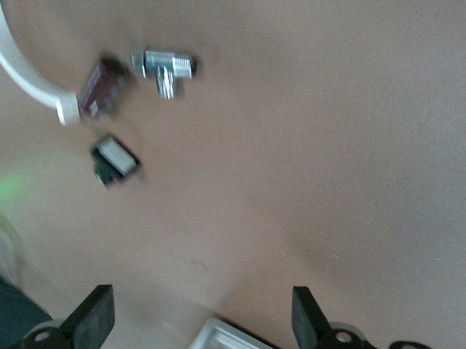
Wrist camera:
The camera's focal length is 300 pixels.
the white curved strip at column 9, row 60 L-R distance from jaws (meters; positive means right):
-0.220
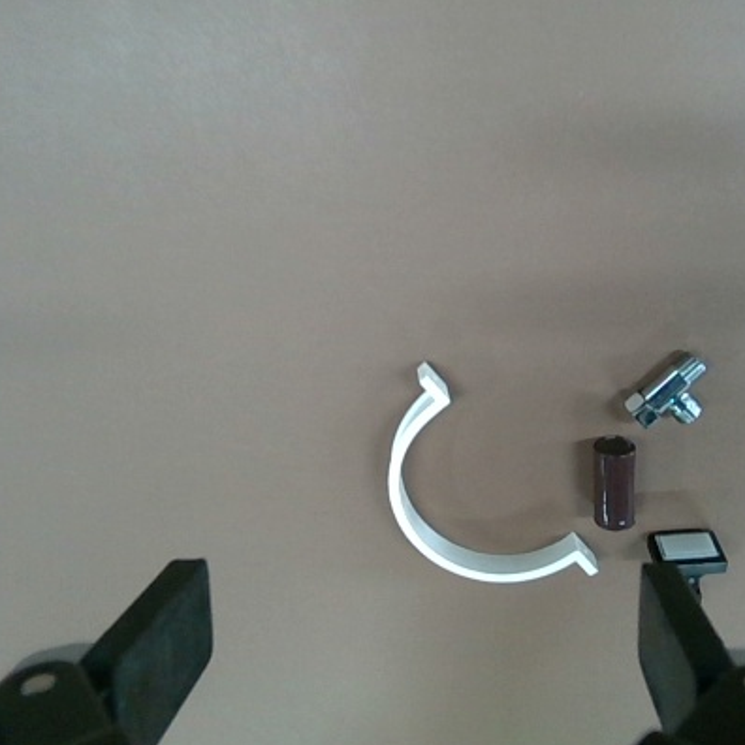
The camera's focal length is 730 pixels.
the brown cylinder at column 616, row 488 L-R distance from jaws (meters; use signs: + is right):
+0.111
